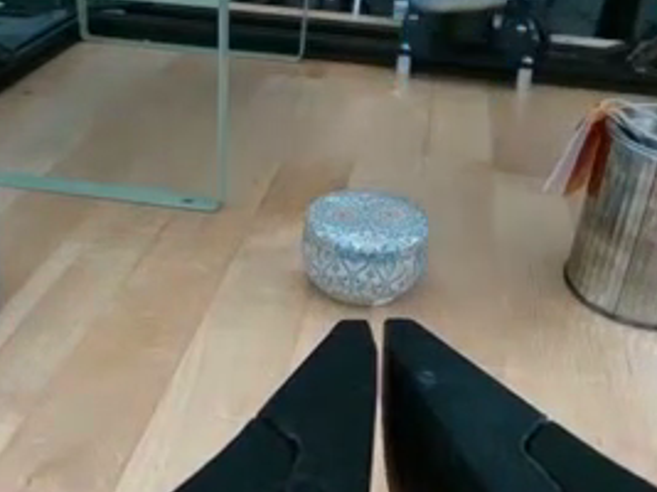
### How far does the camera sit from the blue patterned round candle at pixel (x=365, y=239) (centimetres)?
37.3 centimetres

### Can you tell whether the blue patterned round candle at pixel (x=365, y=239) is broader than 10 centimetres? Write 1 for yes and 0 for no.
0

